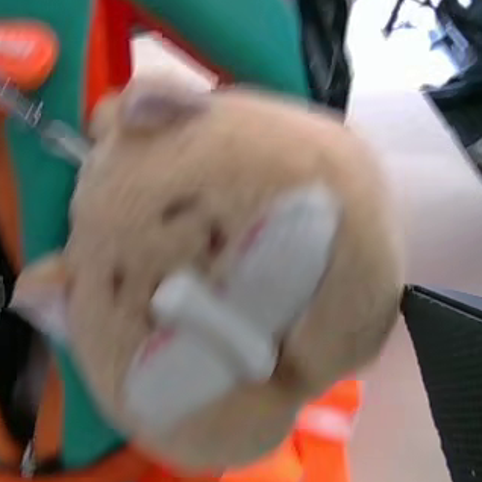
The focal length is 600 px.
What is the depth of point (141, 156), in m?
0.111
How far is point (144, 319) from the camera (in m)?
0.112
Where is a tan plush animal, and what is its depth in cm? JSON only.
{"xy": [225, 281], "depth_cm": 10.2}
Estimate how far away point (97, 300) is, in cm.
11.6
